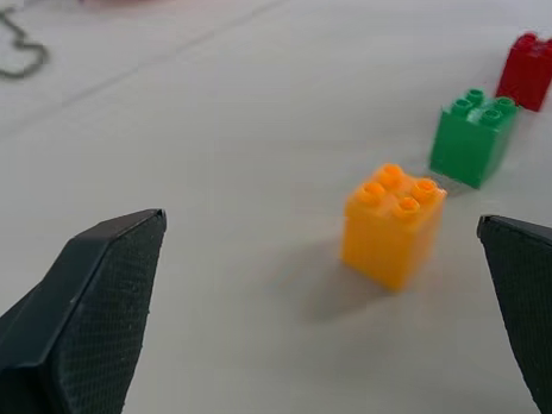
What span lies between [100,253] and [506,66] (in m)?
0.312

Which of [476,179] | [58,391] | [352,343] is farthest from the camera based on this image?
[476,179]

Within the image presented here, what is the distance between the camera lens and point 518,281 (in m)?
0.086

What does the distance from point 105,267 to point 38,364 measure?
18mm

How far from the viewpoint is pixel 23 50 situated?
16.77 inches

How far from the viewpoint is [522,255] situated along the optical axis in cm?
8.4

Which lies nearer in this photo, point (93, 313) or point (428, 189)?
point (93, 313)

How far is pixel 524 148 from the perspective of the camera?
0.905 feet

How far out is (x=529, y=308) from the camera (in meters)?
0.081

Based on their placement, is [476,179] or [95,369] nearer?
[95,369]

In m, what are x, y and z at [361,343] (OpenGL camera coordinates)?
(0.033, -0.052, -0.179)

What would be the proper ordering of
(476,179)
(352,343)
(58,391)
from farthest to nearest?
(476,179) > (352,343) > (58,391)

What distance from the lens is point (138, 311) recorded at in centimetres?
8.5

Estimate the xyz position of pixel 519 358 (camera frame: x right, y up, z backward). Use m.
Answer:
(0.045, -0.028, -0.084)

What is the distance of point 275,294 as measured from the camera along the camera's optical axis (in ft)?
0.656

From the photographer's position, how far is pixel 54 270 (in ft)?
0.229

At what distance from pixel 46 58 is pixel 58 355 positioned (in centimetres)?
41.9

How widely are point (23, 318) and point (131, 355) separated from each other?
0.079ft

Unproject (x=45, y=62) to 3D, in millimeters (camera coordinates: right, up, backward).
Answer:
(-198, 125, -404)

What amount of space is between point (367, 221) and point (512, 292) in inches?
4.11

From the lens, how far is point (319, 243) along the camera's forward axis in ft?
0.728

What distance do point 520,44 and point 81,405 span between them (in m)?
0.324

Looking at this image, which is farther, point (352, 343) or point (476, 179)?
point (476, 179)
